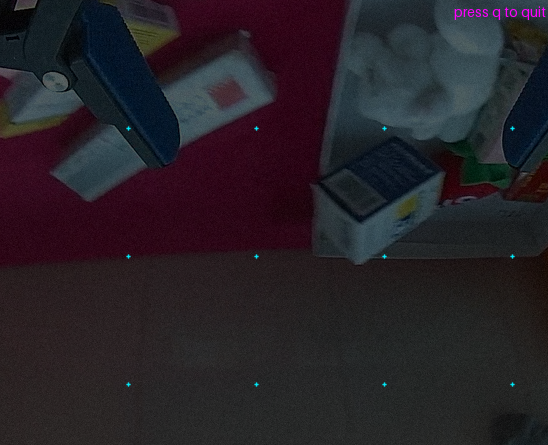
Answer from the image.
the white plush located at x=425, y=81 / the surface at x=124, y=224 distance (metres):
0.296
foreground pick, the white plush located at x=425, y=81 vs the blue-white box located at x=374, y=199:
white plush
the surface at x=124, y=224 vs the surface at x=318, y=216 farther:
surface at x=124, y=224
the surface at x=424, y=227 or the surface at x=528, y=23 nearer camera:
surface at x=528, y=23
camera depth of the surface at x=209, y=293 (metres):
0.391
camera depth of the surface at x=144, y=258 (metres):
0.416
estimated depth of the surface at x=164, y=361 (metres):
0.351
